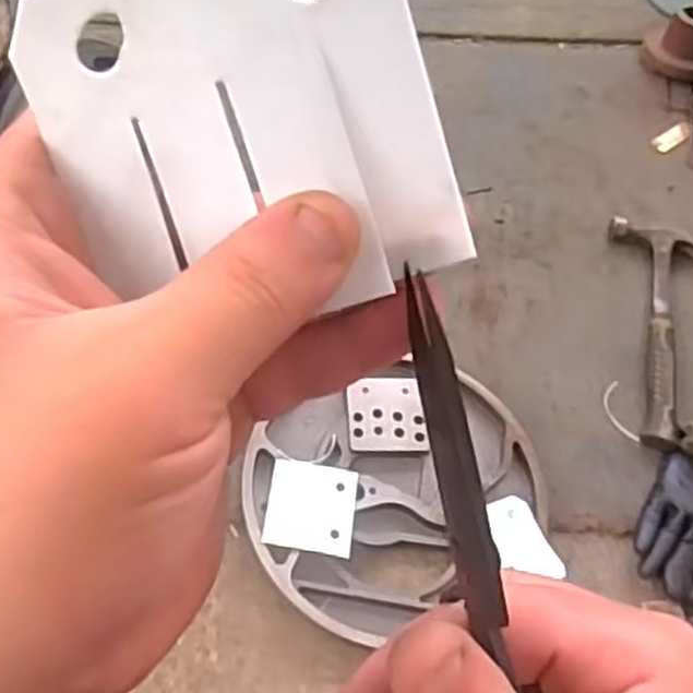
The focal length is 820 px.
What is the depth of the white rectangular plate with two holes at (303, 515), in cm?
87.0
